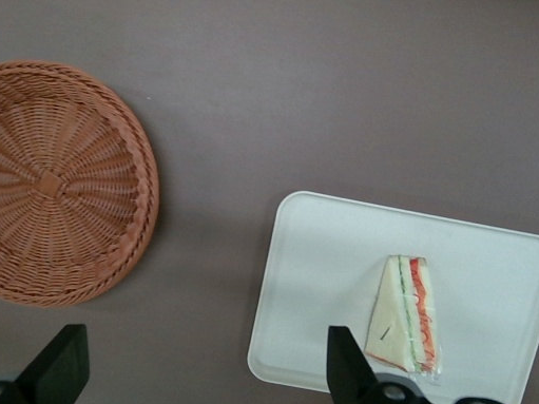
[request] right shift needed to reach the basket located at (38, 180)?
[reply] no
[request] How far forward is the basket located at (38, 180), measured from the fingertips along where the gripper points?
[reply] Roughly 36.7 cm ahead of the tips.
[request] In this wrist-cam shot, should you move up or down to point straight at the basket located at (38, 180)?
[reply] Go up.
